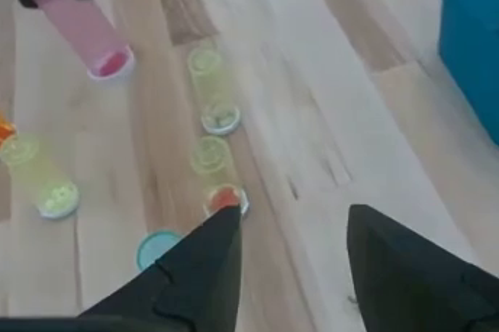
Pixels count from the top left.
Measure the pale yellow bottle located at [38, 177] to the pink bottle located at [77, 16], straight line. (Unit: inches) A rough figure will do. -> ~4 in
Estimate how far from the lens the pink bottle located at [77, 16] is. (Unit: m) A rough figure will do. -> Looks like 0.23 m.
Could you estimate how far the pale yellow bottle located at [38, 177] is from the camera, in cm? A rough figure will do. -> Estimated at 27 cm.
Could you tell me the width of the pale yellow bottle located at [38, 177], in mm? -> 26 mm
